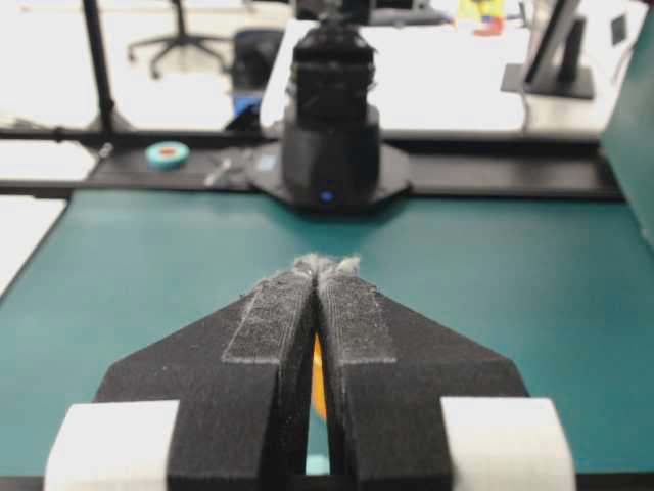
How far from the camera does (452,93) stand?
1.260 meters

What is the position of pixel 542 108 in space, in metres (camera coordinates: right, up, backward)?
(0.400, 0.267, -1.212)

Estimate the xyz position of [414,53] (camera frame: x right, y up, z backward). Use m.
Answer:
(0.205, 0.452, -1.492)

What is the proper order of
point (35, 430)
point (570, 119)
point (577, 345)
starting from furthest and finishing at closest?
point (570, 119)
point (577, 345)
point (35, 430)

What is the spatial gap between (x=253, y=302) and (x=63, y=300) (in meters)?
0.563

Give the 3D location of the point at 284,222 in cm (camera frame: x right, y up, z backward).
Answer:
(-4.5, 3.8, -78.4)

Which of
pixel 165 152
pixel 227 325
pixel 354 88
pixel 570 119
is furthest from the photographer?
pixel 570 119

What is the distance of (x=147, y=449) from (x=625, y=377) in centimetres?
56.7

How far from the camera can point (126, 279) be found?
0.671m

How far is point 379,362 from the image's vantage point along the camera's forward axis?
0.095 metres

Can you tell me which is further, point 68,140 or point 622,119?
point 68,140

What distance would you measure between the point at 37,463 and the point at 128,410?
0.443m

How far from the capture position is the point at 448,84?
1310 millimetres

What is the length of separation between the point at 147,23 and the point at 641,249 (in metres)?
2.895

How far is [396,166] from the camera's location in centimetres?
87.6

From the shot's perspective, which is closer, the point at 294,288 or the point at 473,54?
the point at 294,288

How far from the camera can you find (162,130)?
0.963 meters

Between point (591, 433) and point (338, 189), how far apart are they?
40.1 cm

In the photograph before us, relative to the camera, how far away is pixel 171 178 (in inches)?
34.23

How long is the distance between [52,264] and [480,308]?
440mm

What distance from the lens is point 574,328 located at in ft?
2.043

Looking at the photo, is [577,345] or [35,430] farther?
[577,345]

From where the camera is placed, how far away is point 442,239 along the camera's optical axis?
0.759 m
